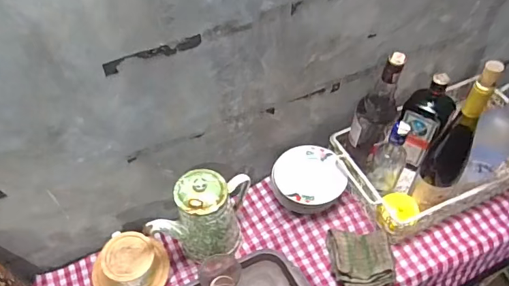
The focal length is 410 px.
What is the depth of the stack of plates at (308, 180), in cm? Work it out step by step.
Edges: (270, 179), (348, 179)
Actual size ≈ 16.7 cm
Size in pixels = 348 − 270 = 78 px
Distance from the camera = focal length × actual size / size in pixels = 410 × 16.7 / 78 = 87.8 cm
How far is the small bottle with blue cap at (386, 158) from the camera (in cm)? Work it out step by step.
Edges: (405, 122), (376, 190)
Actual size ≈ 14.4 cm
Size in pixels = √((405 − 376)² + (190 − 122)²) = 74 px
Distance from the camera = focal length × actual size / size in pixels = 410 × 14.4 / 74 = 79.8 cm
